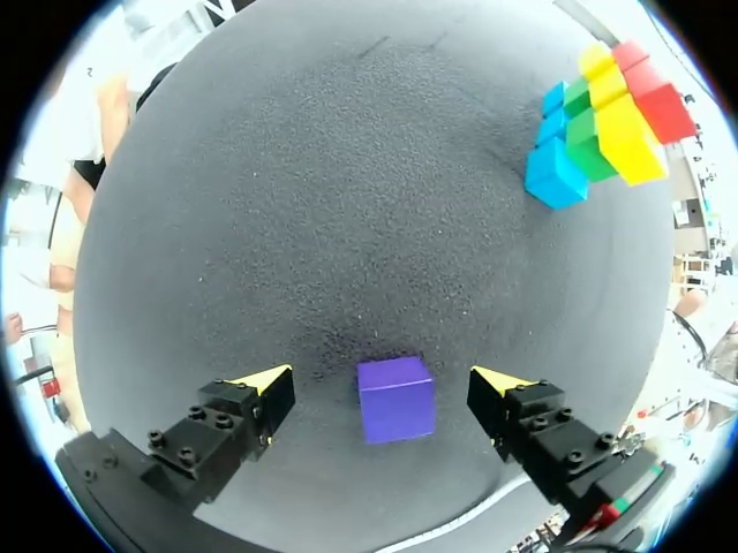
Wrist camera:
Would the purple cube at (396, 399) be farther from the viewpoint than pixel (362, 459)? no
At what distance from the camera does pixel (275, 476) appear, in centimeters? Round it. 11 cm
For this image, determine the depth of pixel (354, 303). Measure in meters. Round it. 0.12 m
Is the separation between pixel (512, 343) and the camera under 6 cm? no
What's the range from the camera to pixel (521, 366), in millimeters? 129 mm
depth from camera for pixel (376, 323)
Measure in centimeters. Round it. 12 cm
